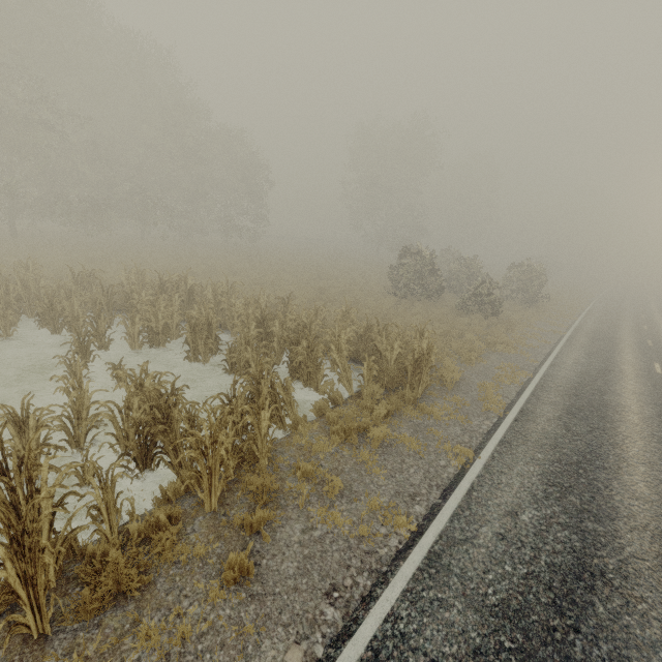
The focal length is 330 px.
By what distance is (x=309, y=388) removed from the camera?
32.8 feet

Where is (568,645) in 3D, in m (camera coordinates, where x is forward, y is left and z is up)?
(3.90, -2.79, -3.71)

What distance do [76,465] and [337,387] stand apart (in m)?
7.35

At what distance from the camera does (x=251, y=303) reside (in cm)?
1185

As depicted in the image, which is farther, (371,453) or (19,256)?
(19,256)

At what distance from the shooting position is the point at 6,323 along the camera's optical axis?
34.3ft

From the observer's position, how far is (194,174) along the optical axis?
30734 mm

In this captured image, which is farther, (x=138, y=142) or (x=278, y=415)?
(x=138, y=142)

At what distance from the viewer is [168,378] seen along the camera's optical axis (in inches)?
401

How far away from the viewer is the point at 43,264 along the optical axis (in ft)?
59.4

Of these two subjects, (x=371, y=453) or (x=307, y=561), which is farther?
(x=371, y=453)

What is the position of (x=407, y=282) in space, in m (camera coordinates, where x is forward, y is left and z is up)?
(21.53, -4.95, 3.13)

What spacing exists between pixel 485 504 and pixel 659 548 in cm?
265

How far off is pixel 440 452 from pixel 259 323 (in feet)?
22.8

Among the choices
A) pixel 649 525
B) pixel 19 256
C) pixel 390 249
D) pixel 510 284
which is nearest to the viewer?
pixel 649 525

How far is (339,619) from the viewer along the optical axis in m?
4.05

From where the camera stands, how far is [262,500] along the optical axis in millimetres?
5508

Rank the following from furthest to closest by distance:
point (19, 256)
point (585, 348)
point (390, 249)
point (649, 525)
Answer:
1. point (390, 249)
2. point (19, 256)
3. point (585, 348)
4. point (649, 525)

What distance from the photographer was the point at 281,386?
8.11m

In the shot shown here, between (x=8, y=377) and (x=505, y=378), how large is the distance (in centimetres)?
1563

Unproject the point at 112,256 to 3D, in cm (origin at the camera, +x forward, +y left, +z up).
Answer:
(2403, 1588, 544)
